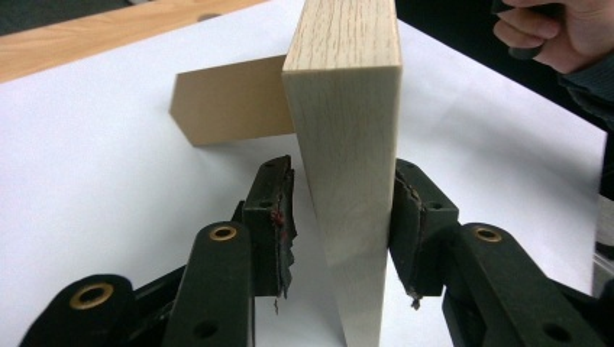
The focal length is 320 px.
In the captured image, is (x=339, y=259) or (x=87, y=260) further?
(x=87, y=260)

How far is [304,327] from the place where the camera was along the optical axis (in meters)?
0.202

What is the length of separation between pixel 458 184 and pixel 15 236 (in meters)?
0.358

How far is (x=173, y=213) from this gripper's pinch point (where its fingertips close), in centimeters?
15.9

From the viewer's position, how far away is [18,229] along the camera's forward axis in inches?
7.81

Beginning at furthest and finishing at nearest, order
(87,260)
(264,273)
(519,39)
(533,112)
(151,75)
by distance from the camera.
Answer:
(533,112) → (151,75) → (519,39) → (87,260) → (264,273)

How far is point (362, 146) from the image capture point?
6.7cm

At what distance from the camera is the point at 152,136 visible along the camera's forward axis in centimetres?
26.7

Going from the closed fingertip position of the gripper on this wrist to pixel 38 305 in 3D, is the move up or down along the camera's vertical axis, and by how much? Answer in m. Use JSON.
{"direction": "down", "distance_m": 0.067}

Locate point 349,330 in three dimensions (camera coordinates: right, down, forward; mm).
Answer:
(22, 80, 161)

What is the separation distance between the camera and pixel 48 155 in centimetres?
23.4

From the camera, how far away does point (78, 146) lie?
24.4 cm

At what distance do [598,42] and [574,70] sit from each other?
30 mm

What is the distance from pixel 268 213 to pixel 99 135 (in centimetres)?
24.4

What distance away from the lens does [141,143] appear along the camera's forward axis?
0.259 meters

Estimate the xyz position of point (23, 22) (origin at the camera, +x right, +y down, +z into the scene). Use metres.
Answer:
(-1.138, -0.610, 1.259)

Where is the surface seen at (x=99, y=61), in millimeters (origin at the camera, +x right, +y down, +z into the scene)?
(-206, -112, 309)

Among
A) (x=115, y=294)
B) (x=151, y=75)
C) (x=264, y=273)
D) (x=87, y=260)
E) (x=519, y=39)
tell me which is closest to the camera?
(x=115, y=294)

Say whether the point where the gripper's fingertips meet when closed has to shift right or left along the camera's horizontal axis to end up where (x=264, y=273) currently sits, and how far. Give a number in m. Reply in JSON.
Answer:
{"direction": "left", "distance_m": 0.020}

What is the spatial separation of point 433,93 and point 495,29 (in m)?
0.142

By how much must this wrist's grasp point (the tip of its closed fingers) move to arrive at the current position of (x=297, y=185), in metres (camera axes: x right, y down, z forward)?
(-0.018, 0.003, 0.158)

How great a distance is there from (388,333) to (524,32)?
26.0 centimetres

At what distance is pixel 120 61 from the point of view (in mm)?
316

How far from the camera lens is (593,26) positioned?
0.746 ft

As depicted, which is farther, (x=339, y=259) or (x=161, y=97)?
(x=161, y=97)

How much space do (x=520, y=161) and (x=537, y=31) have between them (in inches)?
6.58
